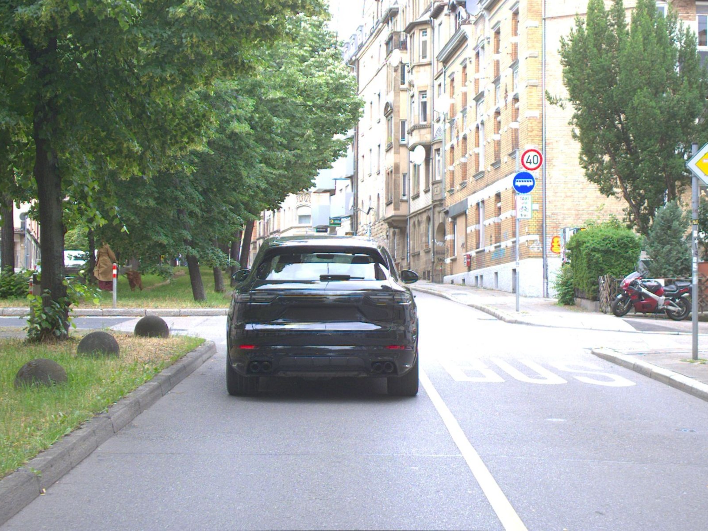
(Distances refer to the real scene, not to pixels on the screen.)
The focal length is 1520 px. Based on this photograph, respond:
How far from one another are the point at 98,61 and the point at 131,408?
7.86 meters

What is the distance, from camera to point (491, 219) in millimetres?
64315

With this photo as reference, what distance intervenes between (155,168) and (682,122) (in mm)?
22655

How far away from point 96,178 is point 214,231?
18.7m

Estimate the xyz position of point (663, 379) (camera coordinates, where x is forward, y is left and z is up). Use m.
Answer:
(19.33, -3.95, -1.45)

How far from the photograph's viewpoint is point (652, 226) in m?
42.9

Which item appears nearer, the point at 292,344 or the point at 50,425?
the point at 50,425

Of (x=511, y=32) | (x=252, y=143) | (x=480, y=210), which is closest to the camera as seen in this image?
(x=252, y=143)

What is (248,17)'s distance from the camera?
57.1ft

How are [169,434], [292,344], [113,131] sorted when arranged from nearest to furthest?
[169,434] → [292,344] → [113,131]

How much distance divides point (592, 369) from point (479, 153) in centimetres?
4763

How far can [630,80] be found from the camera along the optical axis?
43082 millimetres

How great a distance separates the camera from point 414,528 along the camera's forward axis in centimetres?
837

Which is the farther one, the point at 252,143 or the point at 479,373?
the point at 252,143

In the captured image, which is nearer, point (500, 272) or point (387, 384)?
point (387, 384)

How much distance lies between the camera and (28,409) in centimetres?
1179

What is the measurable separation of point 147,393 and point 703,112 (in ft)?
95.7

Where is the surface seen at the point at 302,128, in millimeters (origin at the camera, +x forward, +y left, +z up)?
(43285, 1476, 3870)

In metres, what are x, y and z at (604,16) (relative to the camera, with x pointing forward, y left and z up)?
(43.16, -7.14, 7.05)

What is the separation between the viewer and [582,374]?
19.9 metres

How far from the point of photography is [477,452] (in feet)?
37.8

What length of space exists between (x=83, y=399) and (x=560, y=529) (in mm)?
5804

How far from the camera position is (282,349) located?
569 inches
